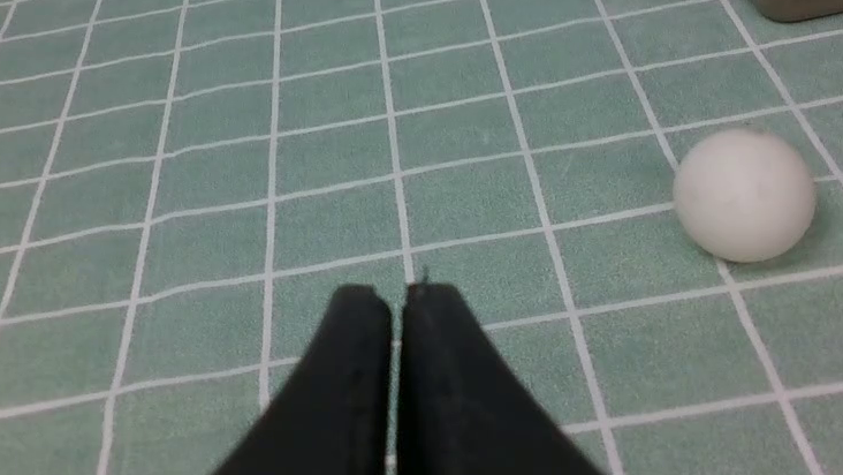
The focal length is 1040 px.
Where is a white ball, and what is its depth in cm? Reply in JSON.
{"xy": [743, 179], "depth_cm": 30.4}
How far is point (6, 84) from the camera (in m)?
0.471
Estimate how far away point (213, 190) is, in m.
0.387
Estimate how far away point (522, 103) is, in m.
0.395
